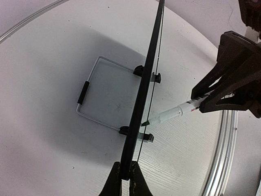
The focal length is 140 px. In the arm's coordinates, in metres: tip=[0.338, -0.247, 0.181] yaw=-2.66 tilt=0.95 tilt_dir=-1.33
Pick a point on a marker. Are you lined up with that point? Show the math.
Marker: at (173, 114)
Spot straight below the gripper: (99, 161)
Gap right in the image ≈ 0.036 m
Gap up in the image ≈ 0.040 m
Image right, in the arm's axes = (cos(yaw), sin(yaw)) = (cos(-2.66), sin(-2.66)) = (-0.886, -0.463)
Image up, in the arm's axes = (-sin(yaw), cos(yaw)) = (0.463, -0.886)
Move = gap right × image right + gap up × image up = 0.036 × (-0.886, -0.463) + 0.040 × (0.463, -0.886) = (-0.013, -0.052) m
Goal = tip + move = (0.338, -0.247) + (-0.013, -0.052) = (0.325, -0.299) m
Distance to move = √((-0.013)² + (-0.052)²) = 0.054 m
Lined up (within 0.02 m)? 0.054 ≥ 0.02, so no
